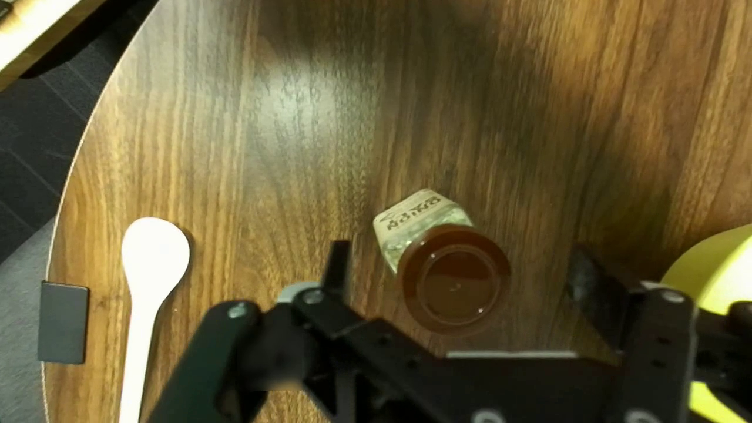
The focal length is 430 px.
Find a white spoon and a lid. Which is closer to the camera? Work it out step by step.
White spoon: pixel (155, 242), depth ~ 25.2 cm
Lid: pixel (453, 271), depth ~ 16.1 cm
Compare the depths: 16.1 < 25.2
Closer: lid
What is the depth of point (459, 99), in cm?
26.1
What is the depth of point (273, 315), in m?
0.12
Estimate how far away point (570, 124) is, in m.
0.27
